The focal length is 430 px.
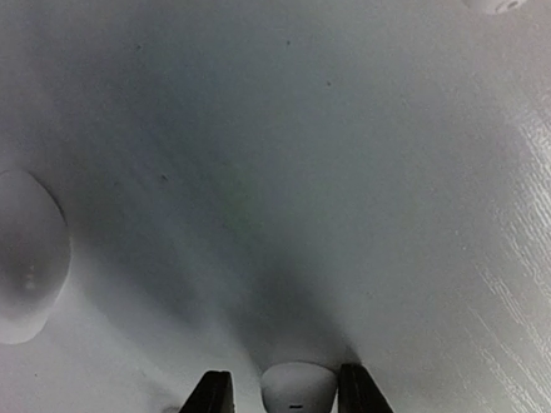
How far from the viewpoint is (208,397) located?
82 mm

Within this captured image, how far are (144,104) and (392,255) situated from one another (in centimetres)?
5.4

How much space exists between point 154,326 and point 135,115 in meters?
0.058

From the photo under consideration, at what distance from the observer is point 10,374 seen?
18.0 cm

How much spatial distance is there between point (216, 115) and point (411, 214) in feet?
0.124

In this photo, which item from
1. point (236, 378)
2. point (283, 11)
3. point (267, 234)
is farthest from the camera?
point (236, 378)

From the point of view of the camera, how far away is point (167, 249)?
0.093 m

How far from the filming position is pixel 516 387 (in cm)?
8.2

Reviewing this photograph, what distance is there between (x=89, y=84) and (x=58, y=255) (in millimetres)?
43

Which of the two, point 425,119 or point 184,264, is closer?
point 425,119

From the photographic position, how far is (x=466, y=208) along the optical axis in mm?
67

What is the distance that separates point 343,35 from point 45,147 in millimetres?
73

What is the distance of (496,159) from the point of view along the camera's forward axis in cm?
6.1

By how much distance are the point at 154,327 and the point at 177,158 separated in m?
0.053

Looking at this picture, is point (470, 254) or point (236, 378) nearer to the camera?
point (470, 254)

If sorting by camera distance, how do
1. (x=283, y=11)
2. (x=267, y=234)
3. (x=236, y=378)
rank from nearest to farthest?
1. (x=283, y=11)
2. (x=267, y=234)
3. (x=236, y=378)

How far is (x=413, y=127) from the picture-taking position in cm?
6.3

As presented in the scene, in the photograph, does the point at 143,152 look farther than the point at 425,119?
Yes

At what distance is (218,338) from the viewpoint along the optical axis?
103mm

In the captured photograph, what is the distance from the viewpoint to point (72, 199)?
9.7cm

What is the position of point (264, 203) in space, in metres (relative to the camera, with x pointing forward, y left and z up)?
(0.079, 0.002, 0.001)

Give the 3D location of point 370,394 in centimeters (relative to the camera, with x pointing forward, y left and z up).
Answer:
(8.2, -1.9, -3.9)

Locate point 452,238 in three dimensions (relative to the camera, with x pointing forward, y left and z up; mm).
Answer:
(70, -31, -6)
